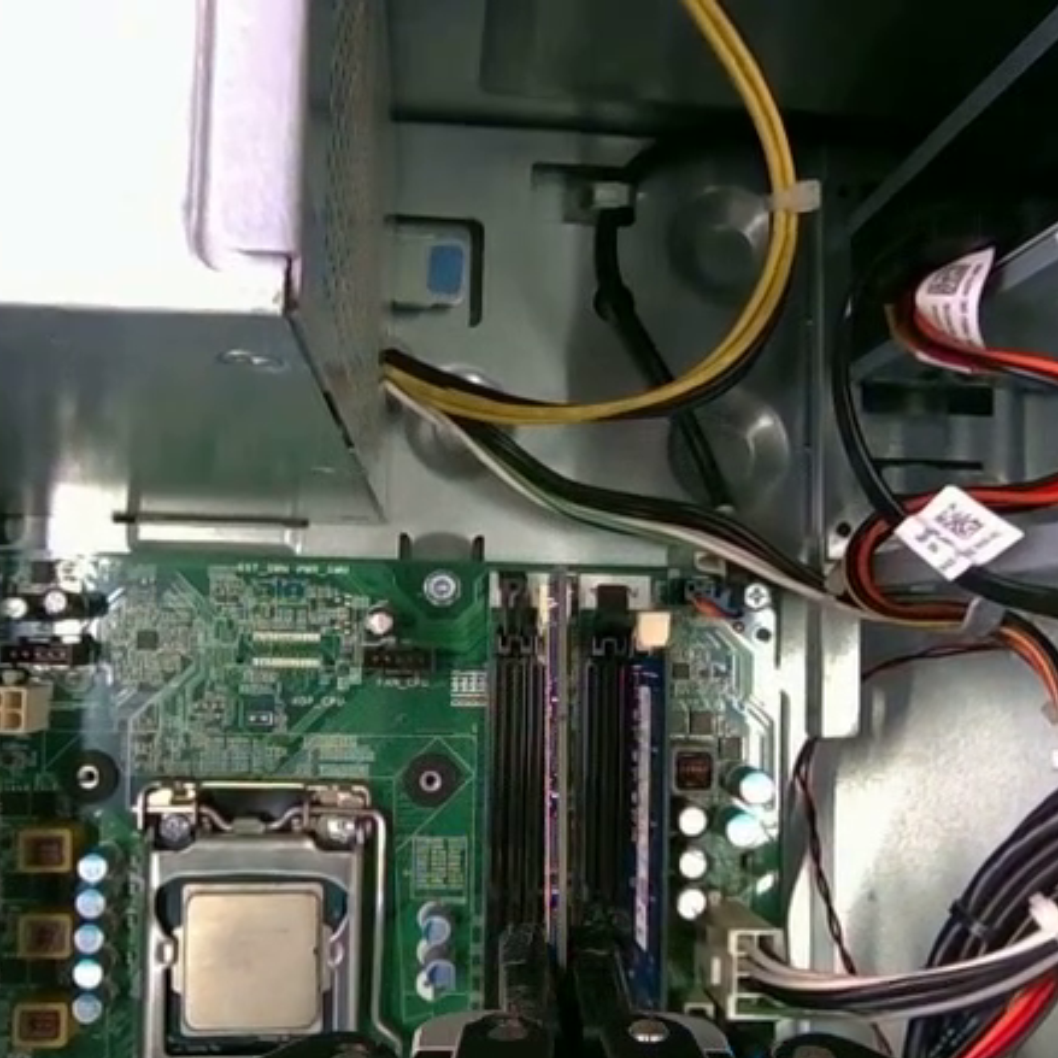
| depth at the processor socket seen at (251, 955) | 8 inches |
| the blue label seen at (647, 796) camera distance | 8 inches |
